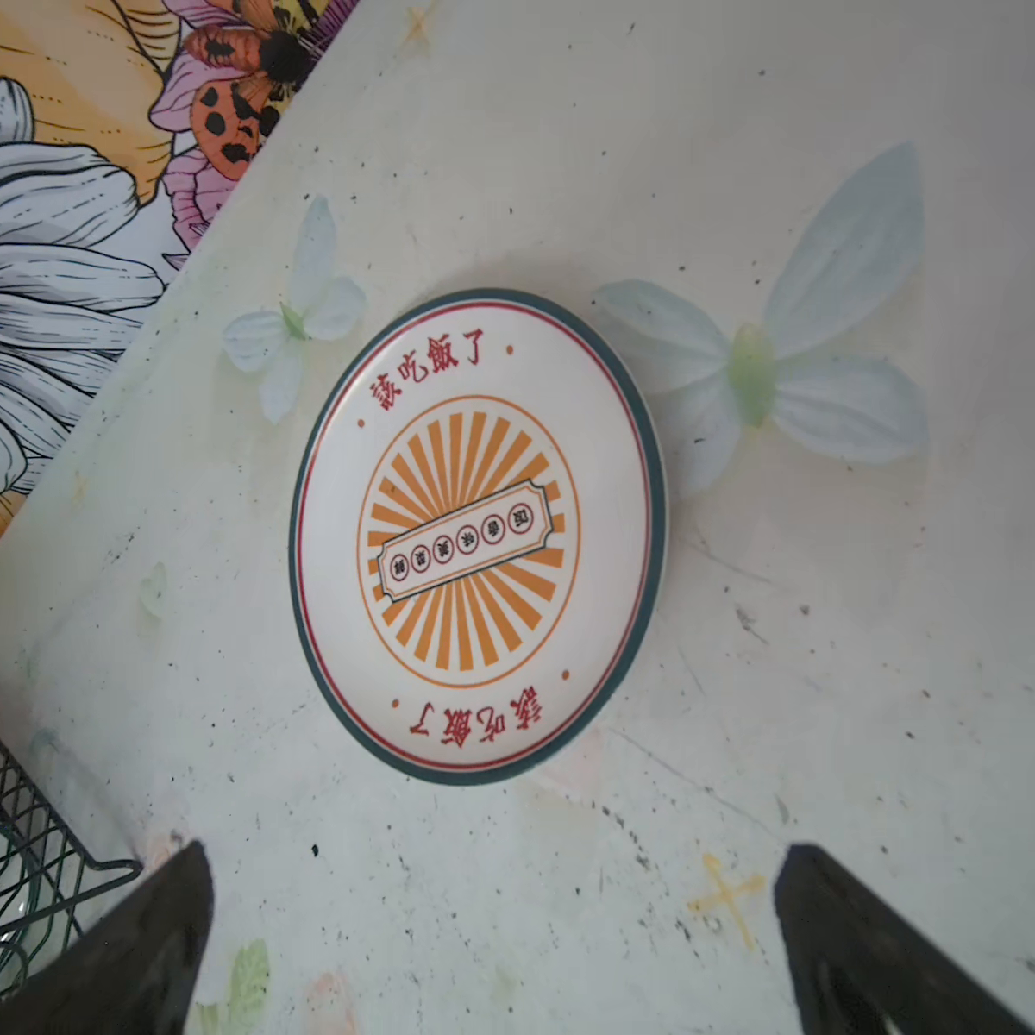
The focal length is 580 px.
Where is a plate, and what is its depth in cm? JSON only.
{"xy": [480, 498], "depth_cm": 23.4}
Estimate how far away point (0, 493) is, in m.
0.49
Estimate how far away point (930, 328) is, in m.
0.16
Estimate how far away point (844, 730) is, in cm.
16.7
